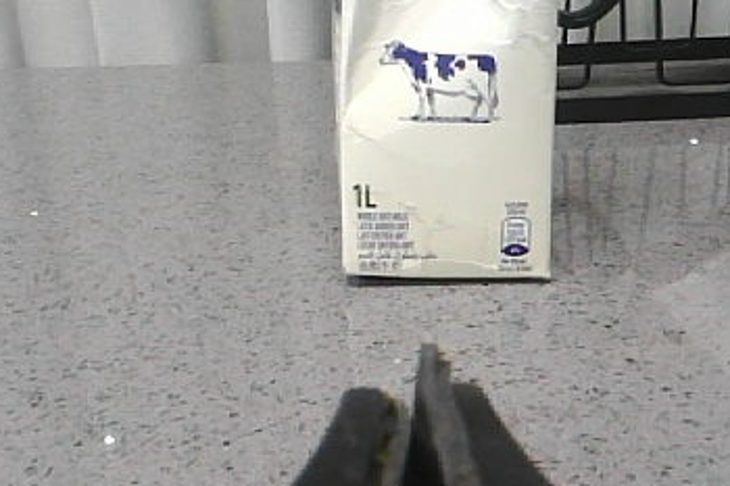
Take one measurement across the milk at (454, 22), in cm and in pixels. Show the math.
Actual size ≈ 7.1 cm
Edge pixels: (334, 21), (555, 23)
Size in pixels = sqrt((555 - 334)^2 + (23 - 21)^2) = 221 px
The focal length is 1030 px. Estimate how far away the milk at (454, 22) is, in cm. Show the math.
Distance = focal length * actual size / size in pixels = 1030 * 7.1 / 221 = 33.1 cm
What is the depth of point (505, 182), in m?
0.35
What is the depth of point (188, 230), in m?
0.43
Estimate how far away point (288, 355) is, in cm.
32.8
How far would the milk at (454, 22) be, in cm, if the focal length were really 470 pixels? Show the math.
Distance = focal length * actual size / size in pixels = 470 * 7.1 / 221 = 15.1 cm
